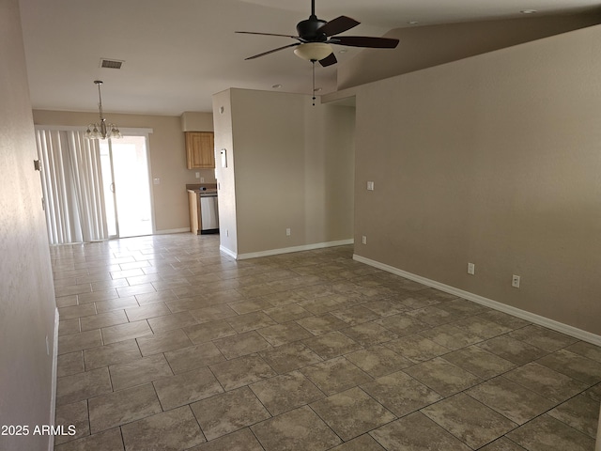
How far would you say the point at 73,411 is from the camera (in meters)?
2.33

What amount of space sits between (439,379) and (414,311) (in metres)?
1.23

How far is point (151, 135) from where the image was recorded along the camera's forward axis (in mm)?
8352

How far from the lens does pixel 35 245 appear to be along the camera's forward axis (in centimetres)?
231

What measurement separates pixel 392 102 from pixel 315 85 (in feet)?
8.83

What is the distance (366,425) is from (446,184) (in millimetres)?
2935

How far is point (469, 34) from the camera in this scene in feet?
14.1

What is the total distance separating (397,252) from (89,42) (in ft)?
14.7

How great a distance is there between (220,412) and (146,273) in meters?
3.53

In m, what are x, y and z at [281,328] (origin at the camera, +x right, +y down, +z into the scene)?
(-0.18, 0.96, 3.48)

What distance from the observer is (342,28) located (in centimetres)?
266

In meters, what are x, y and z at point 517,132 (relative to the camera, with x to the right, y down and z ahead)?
(2.04, -0.87, 3.49)

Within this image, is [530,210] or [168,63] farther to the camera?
[168,63]

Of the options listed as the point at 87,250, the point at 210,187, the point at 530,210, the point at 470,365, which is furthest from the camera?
the point at 210,187

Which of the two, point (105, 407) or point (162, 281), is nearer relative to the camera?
point (105, 407)

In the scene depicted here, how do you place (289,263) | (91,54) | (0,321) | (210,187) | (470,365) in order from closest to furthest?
(0,321), (470,365), (91,54), (289,263), (210,187)

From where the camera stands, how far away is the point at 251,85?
6672mm

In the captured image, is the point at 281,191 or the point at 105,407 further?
the point at 281,191

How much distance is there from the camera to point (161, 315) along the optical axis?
12.6 feet

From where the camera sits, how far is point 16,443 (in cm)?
115

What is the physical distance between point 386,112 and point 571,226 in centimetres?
262

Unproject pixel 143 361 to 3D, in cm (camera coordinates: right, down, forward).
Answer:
(-124, 107, 293)

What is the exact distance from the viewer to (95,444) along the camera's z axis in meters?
2.04
